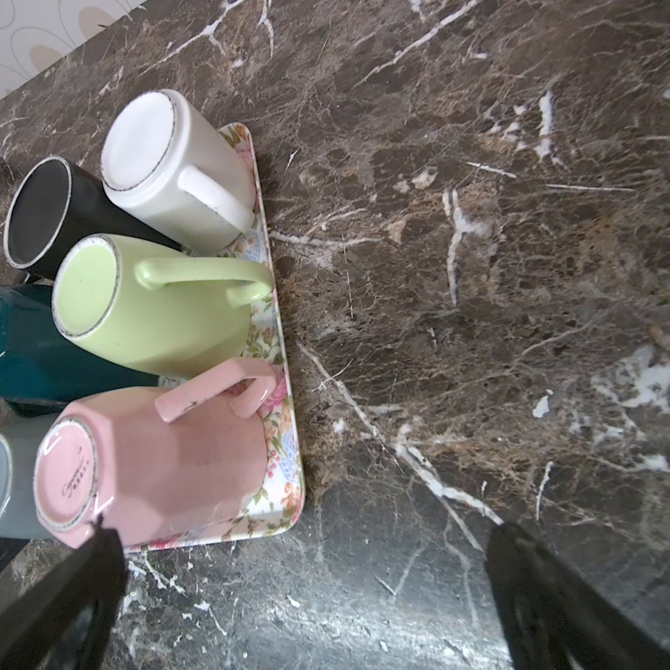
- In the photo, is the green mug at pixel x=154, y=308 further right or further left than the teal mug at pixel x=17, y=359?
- Right
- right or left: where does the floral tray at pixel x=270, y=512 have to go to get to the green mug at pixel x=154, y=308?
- Left
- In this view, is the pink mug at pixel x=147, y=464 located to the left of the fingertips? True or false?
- True
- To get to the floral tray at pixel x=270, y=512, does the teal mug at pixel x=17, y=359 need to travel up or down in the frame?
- Down
